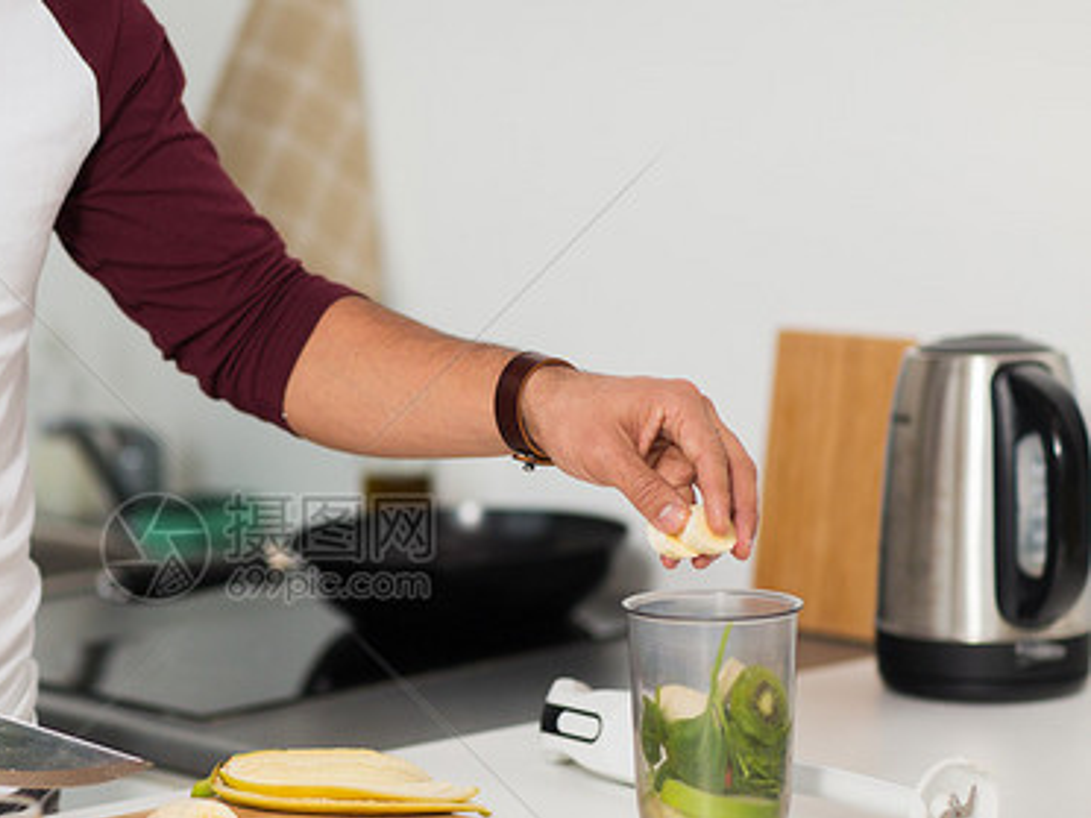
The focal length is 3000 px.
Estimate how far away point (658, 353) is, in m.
2.531
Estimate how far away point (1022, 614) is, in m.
2.038
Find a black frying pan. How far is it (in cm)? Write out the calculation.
Pixel: (458, 567)
Endpoints: (309, 564), (608, 564)
Size in pixels = 608 − 309 = 299 px
Real size ≈ 24.0 cm
Distance = focal length × real size / size in pixels = 3000 × 24.0 / 299 = 240.8 cm
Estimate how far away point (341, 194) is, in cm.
285.9
